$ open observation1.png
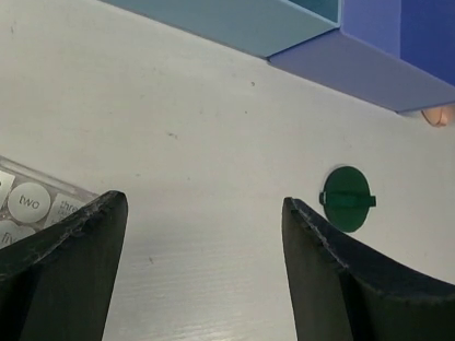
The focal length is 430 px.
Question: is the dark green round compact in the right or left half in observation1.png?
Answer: right

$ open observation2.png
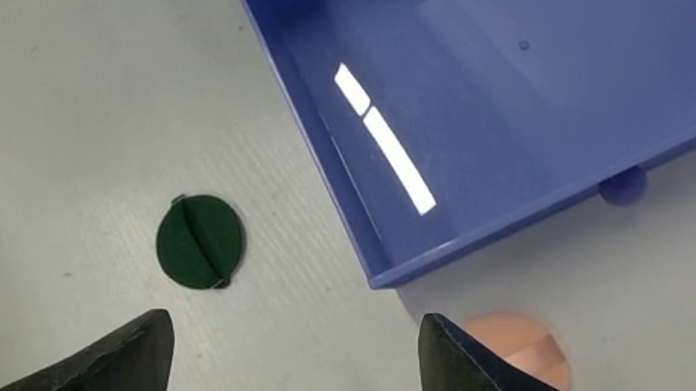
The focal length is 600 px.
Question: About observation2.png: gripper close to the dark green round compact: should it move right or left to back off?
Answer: right

